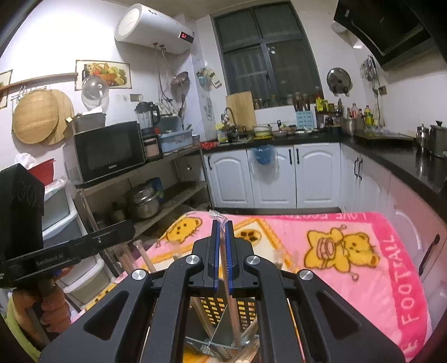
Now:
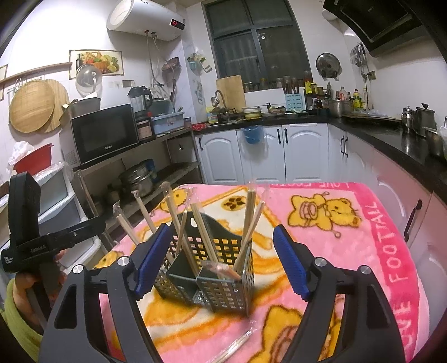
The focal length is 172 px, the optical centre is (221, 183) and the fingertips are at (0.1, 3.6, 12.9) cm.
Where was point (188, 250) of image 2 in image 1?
[200, 309]
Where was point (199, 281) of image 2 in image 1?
[212, 346]
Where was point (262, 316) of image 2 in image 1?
out of view
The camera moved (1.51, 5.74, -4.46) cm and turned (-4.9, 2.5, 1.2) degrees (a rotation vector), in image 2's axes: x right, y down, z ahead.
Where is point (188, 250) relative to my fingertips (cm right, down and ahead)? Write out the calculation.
Match in image 1: (200, 309)
Lens distortion: too large to triangulate
Depth by eye ≈ 25.9 cm
Right of the camera ≈ -5.3 cm
Down from the camera ≈ 10.8 cm
Offset = (right, down, depth) − fingertips = (-5.3, 10.8, 25.9) − (0.1, 3.6, 12.9) = (-5.4, 7.2, 13.0) cm
Between the fingers? no
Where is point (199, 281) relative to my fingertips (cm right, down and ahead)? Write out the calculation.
Match in image 1: (212, 346)
Lens distortion: too large to triangulate
Depth by eye ≈ 19.7 cm
Right of the camera ≈ -2.9 cm
Down from the camera ≈ 12.8 cm
Offset = (right, down, depth) − fingertips = (-2.9, 12.8, 19.7) − (0.1, 3.6, 12.9) = (-3.0, 9.2, 6.8) cm
Between the fingers? no
